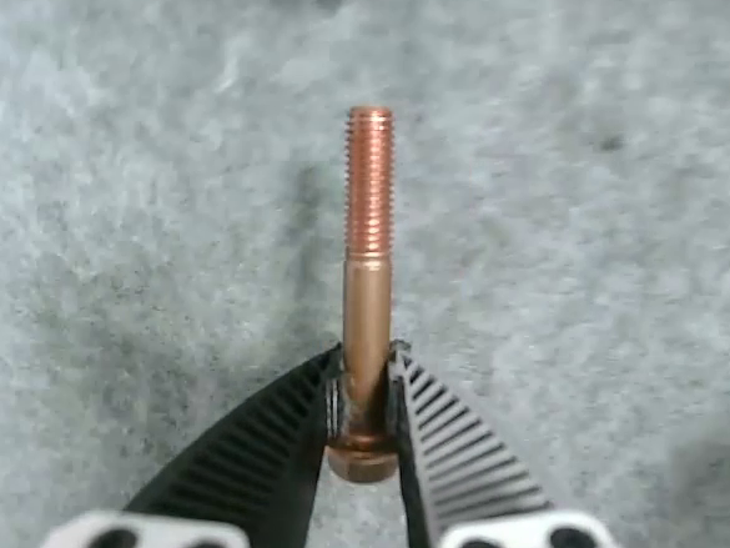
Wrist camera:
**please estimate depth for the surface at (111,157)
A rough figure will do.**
about 16 cm

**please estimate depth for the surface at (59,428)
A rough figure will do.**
about 20 cm

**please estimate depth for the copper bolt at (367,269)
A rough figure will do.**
about 12 cm

